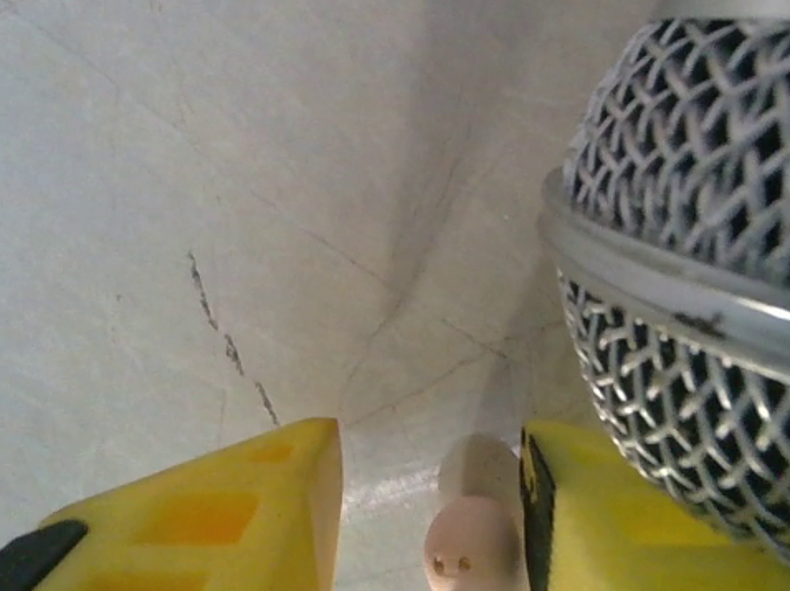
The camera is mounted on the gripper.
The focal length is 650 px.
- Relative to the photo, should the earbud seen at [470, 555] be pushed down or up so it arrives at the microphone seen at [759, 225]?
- Up
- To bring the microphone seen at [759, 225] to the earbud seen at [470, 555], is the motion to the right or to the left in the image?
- Left
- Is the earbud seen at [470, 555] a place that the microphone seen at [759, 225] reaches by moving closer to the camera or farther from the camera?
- Farther
